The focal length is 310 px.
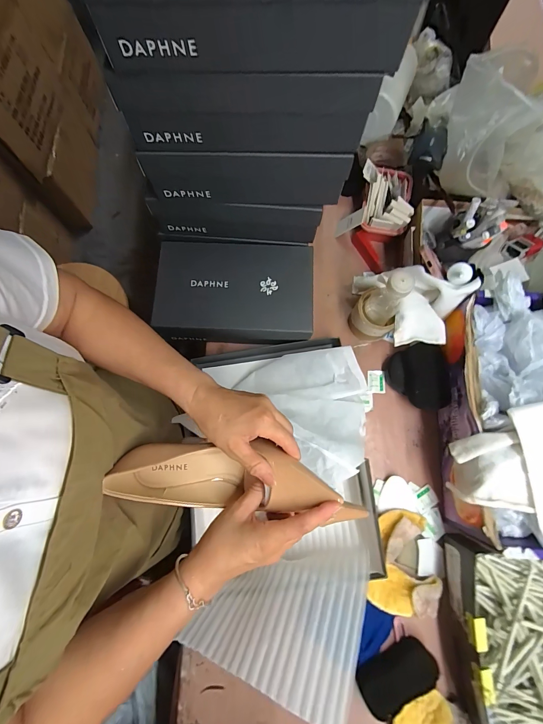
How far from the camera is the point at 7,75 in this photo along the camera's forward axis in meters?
0.95

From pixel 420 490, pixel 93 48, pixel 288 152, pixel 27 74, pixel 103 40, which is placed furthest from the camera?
pixel 93 48

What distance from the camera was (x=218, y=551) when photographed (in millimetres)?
313

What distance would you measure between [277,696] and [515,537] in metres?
0.39

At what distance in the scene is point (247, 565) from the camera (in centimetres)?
31.3

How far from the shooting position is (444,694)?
1.679 ft

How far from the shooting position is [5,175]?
103.4 centimetres

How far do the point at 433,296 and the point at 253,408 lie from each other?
0.45 meters

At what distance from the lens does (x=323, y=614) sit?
17.09 inches

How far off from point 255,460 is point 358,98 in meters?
0.43

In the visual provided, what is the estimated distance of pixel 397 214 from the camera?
0.63 metres

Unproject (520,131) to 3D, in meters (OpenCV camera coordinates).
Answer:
(0.447, -0.413, 0.548)

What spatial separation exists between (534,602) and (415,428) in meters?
0.30

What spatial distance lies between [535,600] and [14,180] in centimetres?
173.9

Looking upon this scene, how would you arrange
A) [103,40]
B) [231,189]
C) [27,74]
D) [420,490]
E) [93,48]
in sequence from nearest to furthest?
[103,40]
[231,189]
[420,490]
[27,74]
[93,48]

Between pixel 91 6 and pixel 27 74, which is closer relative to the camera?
pixel 91 6

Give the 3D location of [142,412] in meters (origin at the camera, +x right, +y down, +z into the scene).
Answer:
(-0.166, 0.066, 0.398)

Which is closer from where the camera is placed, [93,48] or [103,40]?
[103,40]

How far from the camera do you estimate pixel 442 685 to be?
520 millimetres

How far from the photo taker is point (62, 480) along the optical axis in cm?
23.6

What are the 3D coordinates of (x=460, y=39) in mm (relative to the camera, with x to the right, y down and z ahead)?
(505, -861, 811)

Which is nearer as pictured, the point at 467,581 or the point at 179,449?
the point at 179,449

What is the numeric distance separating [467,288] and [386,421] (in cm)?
28.1
